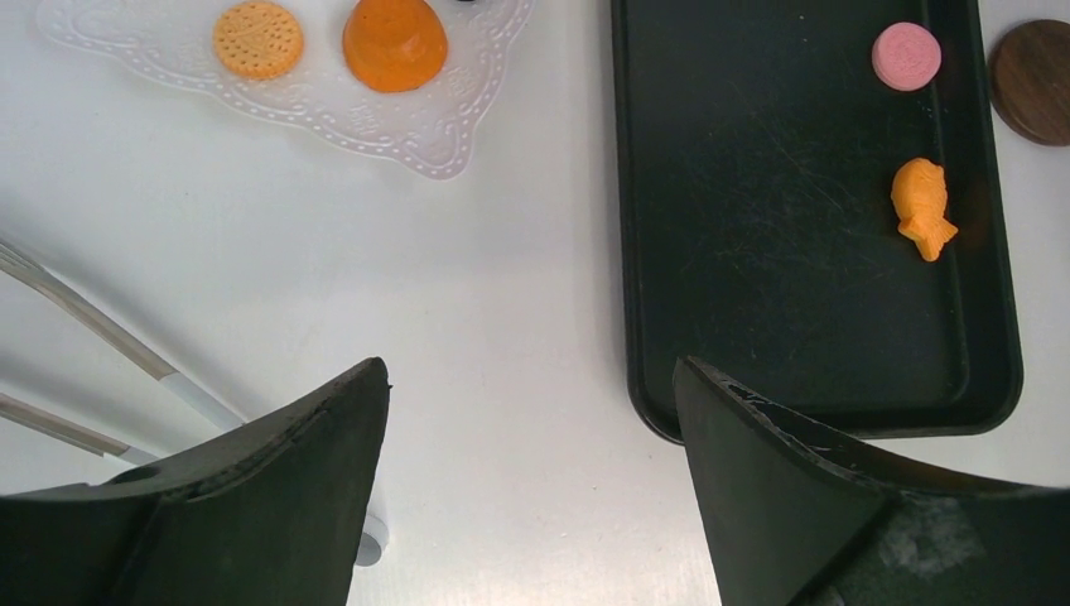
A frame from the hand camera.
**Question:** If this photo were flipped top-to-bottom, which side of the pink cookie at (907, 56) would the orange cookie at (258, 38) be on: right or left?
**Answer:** Left

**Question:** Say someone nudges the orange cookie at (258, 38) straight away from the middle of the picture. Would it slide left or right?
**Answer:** Left

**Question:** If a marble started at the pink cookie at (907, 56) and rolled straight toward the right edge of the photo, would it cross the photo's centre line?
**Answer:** No

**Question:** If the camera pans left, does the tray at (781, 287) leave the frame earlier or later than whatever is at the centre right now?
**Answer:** Earlier

